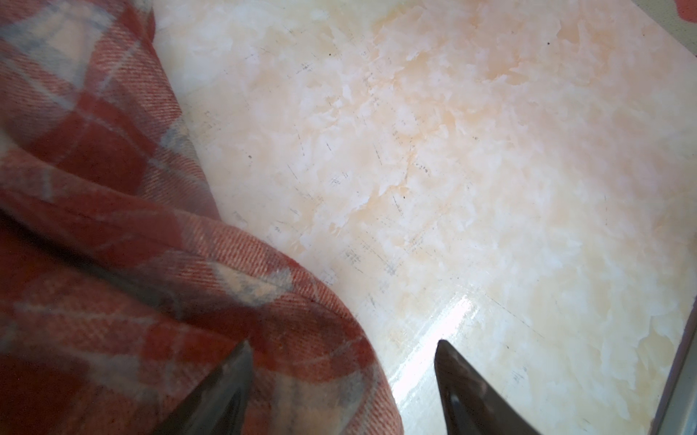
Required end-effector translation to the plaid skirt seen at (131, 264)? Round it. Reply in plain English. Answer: 9 cm to the left, 2 cm up and 2 cm forward to reach the plaid skirt seen at (131, 264).
